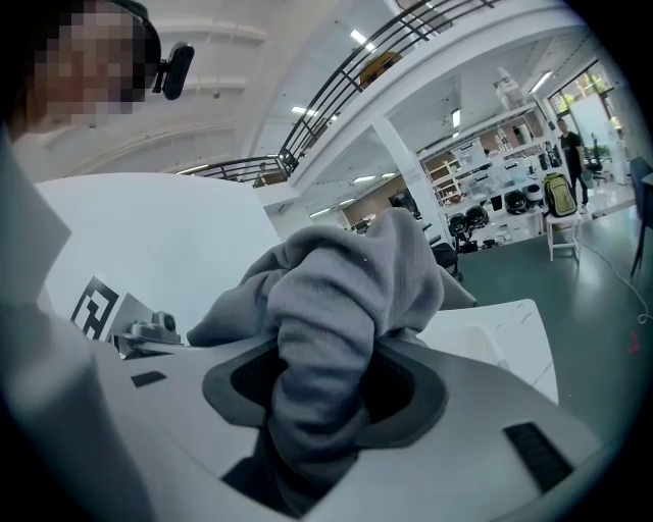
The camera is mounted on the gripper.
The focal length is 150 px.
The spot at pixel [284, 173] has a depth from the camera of 148 in.
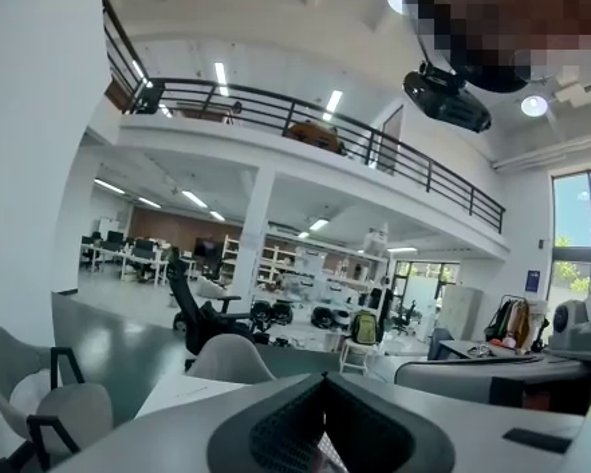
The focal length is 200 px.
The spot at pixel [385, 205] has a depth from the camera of 117 in.
